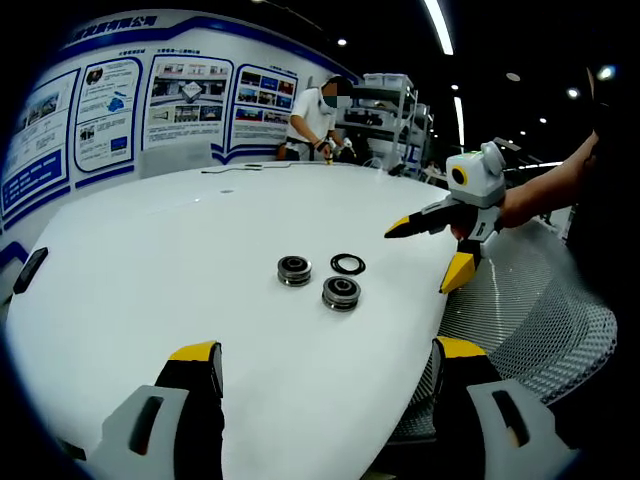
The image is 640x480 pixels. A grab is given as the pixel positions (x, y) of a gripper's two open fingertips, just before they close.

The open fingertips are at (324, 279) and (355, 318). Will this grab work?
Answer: Yes

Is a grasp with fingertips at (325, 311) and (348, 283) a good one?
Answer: Yes

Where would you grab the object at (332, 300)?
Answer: [[313, 290], [367, 303]]

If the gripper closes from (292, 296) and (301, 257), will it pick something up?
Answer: Yes

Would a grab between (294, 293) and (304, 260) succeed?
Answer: Yes

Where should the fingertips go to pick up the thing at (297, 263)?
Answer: [[269, 272], [318, 276]]

